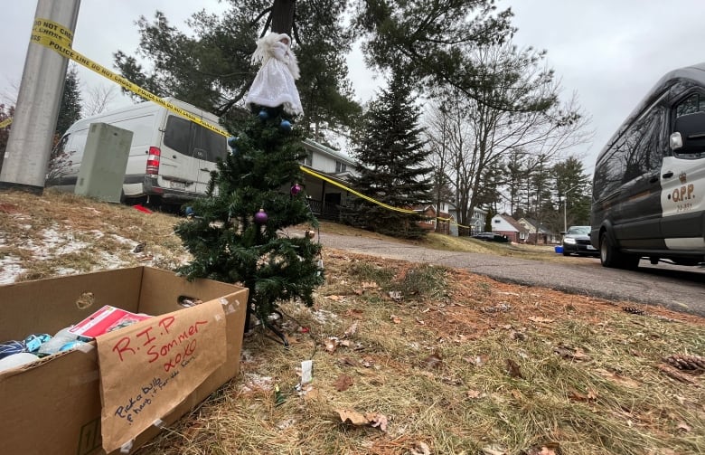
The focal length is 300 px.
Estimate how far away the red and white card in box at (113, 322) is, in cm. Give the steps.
Edge pixels: (67, 330), (150, 316)
Actual span ≈ 37.8 cm
Span in pixels = √((150 - 67)² + (330 - 316)²) = 84 px
Depth = focal length × actual span / span in pixels = 300 × 37.8 / 84 = 135.0 cm
